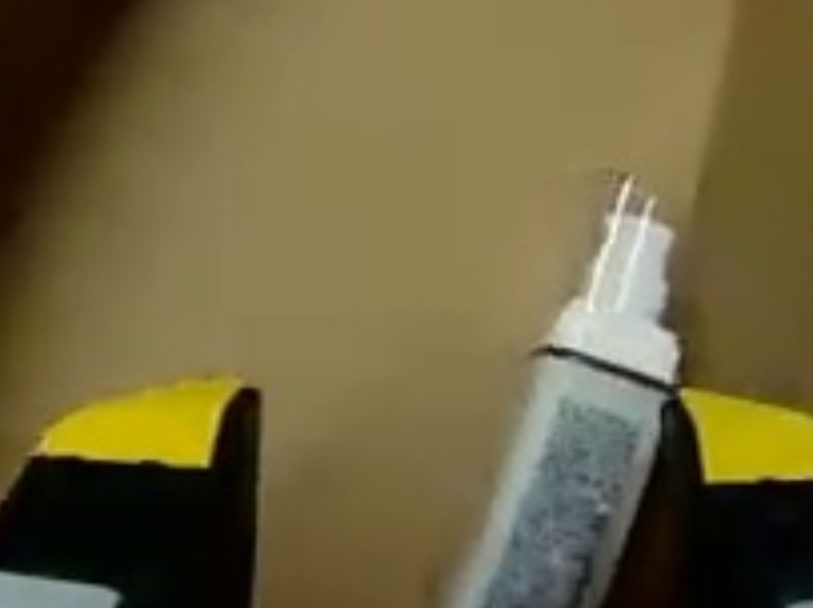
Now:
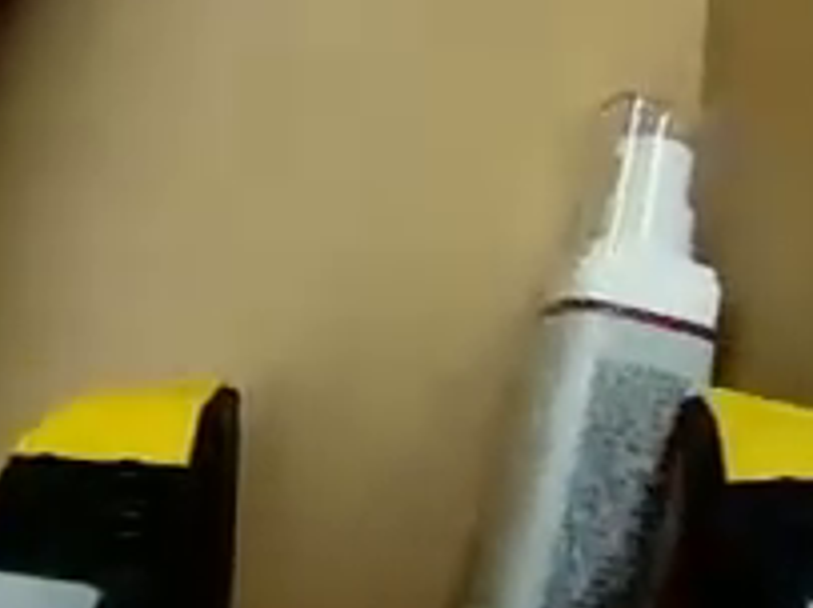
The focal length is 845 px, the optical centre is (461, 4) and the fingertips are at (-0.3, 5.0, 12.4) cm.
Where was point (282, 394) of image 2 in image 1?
[297, 400]
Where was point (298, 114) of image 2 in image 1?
[342, 171]
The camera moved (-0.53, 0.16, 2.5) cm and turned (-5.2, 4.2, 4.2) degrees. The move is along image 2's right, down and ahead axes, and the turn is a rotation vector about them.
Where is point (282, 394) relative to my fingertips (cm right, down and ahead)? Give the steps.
In image 1: (297, 400)
Lens distortion: too large to triangulate
Estimated depth ≈ 13.5 cm
Right of the camera ≈ -3.2 cm
Down from the camera ≈ 6.8 cm
Offset = (right, down, depth) − fingertips = (-3.2, 6.8, 13.5) − (-0.3, 5.0, 12.4) = (-2.9, 1.8, 1.1) cm
Between the fingers? maybe
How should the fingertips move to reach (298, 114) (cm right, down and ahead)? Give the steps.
In image 1: (342, 171)
Lens distortion: small
Corrected for the turn = (342, 171) rotated by (5.2, -4.2, -4.2) degrees = (290, 105)
Parallax in y = 105 − 114 = -9 px, too small to triangulate
Estimated depth ≈ 16.0 cm
Right of the camera = (x − centre x) × depth / focal length = (298 − 461) × 16.0 / 845 = -3.1 cm
Down from the camera = (y − centre y) × depth / focal length = (114 − 4) × 16.0 / 845 = 2.1 cm
Offset = (right, down, depth) − fingertips = (-3.1, 2.1, 16.0) − (-0.3, 5.0, 12.4) = (-2.8, -2.9, 3.6) cm
Between the fingers? no
